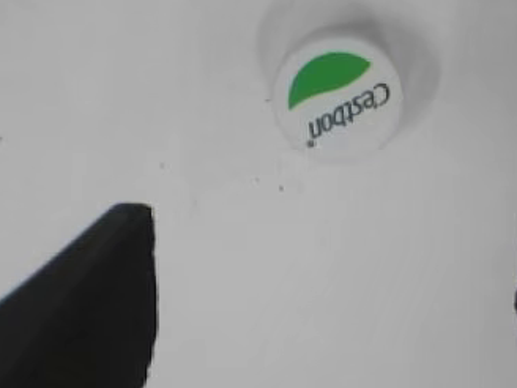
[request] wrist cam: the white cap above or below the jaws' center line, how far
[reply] up by 0.2 centimeters
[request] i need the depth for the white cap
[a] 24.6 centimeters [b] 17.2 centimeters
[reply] b
